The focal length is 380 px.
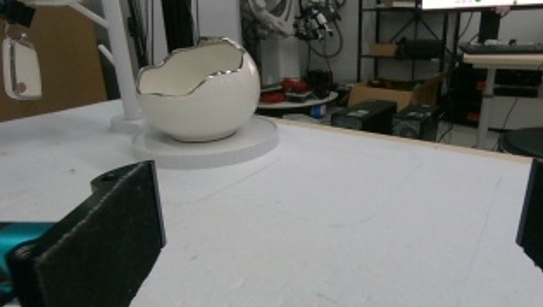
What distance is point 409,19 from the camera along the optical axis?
2953 mm

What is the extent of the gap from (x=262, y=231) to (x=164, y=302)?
8.2 centimetres

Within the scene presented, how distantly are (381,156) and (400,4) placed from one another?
9.318 ft

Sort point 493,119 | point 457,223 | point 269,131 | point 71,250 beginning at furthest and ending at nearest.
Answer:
1. point 493,119
2. point 269,131
3. point 457,223
4. point 71,250

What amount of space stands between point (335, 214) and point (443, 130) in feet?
7.768

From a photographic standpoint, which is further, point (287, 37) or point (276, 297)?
point (287, 37)

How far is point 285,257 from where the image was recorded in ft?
0.755

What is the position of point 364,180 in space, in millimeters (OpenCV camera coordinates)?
(84, 24, 329)

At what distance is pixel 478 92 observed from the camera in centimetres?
235.9

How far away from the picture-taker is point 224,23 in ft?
8.083

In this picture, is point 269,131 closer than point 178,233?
No

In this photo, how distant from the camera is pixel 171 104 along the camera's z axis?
377 mm

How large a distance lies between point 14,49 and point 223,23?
2149 millimetres

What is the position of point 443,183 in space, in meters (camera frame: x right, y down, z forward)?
(0.149, 0.026, 0.311)

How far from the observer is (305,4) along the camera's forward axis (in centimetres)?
313.0

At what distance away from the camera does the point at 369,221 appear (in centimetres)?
26.2

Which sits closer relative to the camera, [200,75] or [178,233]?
[178,233]

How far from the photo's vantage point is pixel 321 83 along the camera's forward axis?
3.369m

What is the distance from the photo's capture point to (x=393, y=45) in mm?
2899

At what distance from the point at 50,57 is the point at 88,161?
1.224 metres

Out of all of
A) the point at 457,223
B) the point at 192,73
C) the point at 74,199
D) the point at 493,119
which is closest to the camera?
the point at 457,223

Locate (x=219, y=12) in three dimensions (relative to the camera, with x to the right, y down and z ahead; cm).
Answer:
(-32.2, -89.1, 242.0)

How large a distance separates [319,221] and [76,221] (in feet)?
0.711
